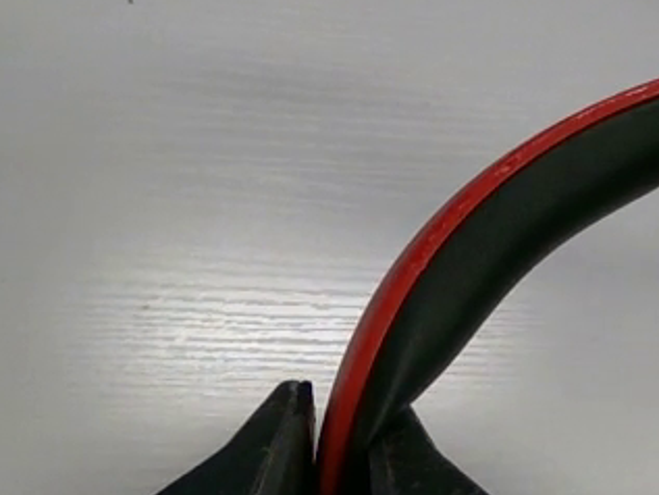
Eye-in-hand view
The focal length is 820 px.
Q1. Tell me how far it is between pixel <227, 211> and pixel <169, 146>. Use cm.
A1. 3.0 cm

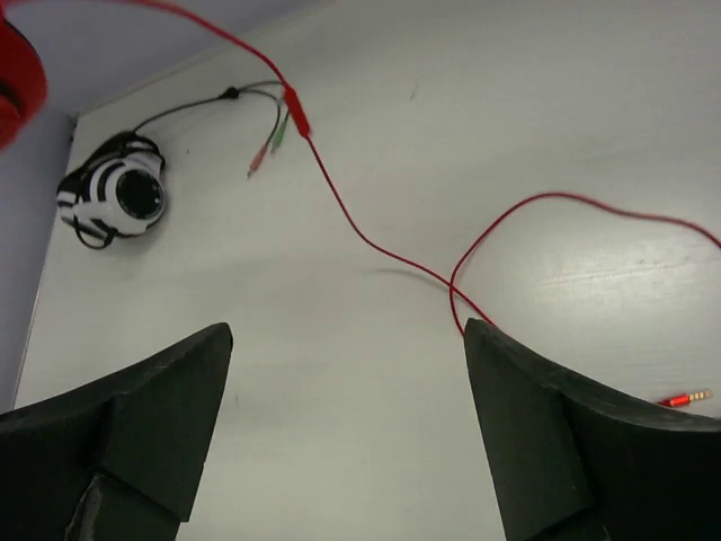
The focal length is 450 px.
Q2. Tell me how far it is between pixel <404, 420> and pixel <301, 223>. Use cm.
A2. 24.2 cm

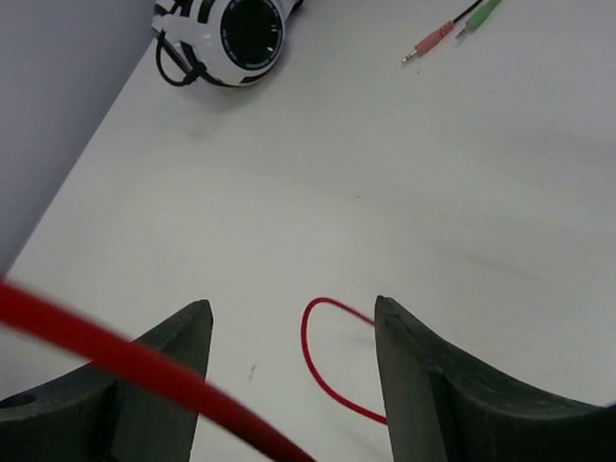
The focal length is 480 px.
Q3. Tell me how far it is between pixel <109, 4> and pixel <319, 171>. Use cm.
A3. 48.5 cm

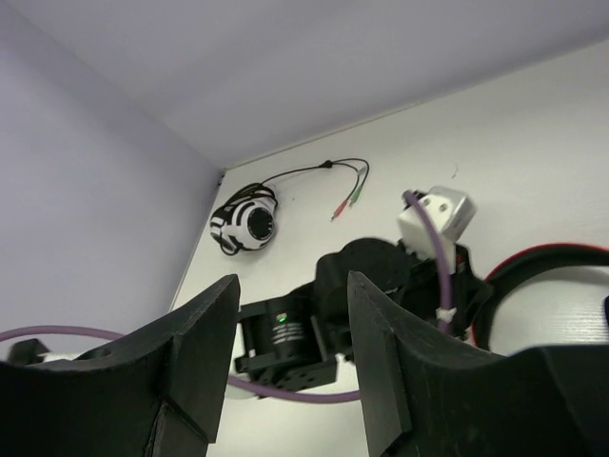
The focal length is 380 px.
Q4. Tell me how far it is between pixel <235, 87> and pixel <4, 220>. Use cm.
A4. 52.7 cm

